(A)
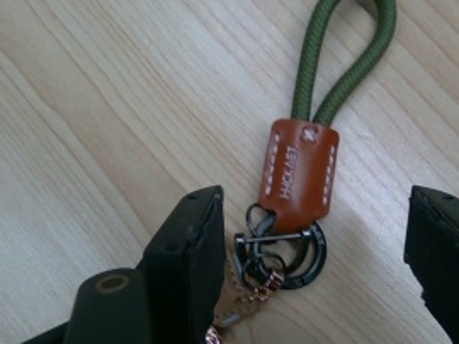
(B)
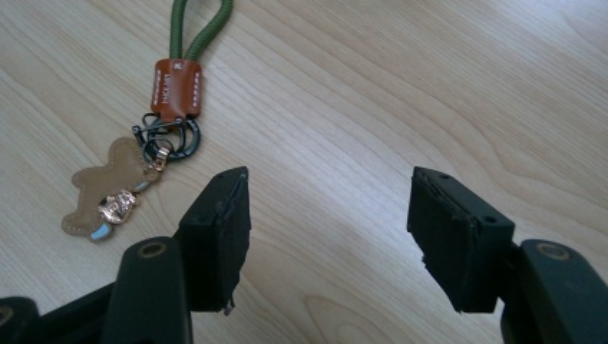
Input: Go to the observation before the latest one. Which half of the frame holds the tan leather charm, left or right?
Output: right
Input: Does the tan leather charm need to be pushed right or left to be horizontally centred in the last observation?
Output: right
